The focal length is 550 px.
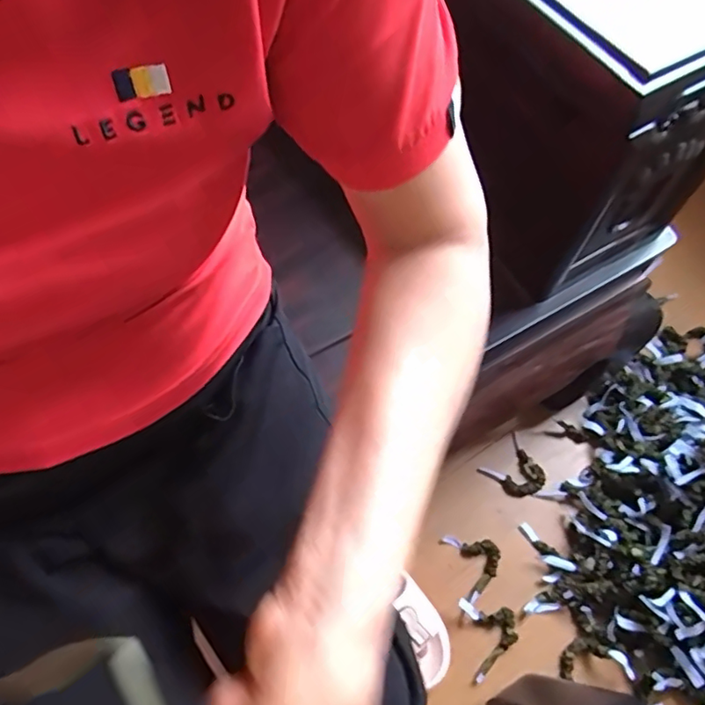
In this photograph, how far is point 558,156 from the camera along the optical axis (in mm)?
498

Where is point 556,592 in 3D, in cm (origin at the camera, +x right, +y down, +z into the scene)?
(30.7, 36.1, 83.3)

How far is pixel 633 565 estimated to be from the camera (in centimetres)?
81.1

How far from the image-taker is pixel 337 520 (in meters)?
0.249

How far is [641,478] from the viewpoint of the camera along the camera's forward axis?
864mm

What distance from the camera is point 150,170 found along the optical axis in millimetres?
207

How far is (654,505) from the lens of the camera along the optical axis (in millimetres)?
835

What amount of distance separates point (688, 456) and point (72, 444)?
2.737ft

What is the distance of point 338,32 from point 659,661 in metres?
0.883

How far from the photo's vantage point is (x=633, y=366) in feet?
3.273

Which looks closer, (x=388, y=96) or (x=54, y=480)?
(x=388, y=96)

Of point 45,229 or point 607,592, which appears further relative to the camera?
point 607,592

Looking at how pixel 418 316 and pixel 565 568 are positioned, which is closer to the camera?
pixel 418 316

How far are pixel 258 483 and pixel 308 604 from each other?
0.188 metres

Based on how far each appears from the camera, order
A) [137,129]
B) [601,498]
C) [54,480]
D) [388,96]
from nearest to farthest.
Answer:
[137,129], [388,96], [54,480], [601,498]

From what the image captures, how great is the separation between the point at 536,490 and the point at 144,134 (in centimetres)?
85.8

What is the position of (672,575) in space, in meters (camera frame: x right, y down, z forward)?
(0.445, 0.310, 0.769)

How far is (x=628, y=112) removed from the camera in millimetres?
398

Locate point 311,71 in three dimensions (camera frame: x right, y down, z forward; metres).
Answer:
(-0.016, -0.109, 0.215)

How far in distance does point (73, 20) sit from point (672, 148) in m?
0.475

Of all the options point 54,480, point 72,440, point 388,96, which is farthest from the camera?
point 54,480

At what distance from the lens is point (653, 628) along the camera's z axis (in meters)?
0.763

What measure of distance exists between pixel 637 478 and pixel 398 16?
84.9 centimetres
